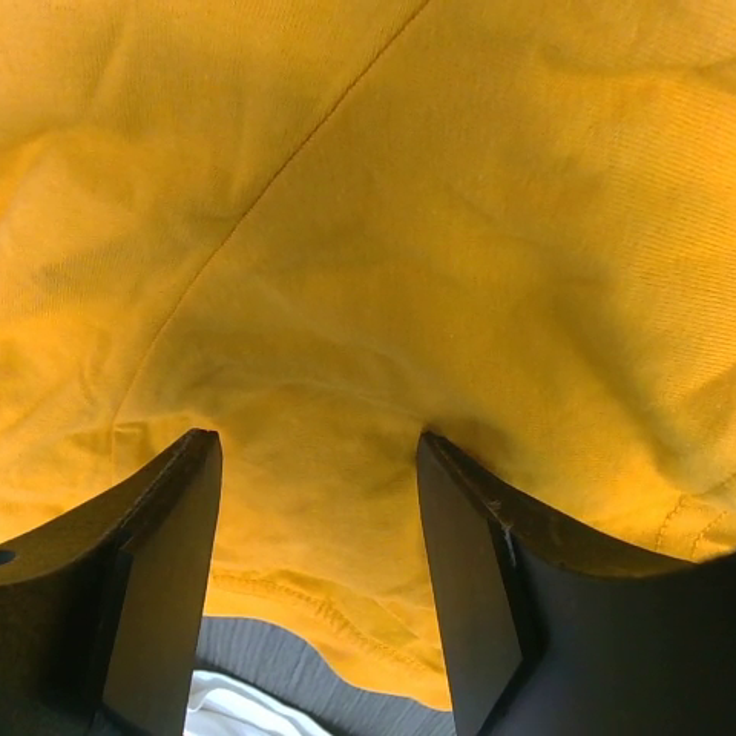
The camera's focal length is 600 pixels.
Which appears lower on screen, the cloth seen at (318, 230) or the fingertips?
The fingertips
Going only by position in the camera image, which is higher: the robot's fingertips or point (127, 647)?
The robot's fingertips
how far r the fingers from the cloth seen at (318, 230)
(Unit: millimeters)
Approximately 61 millimeters
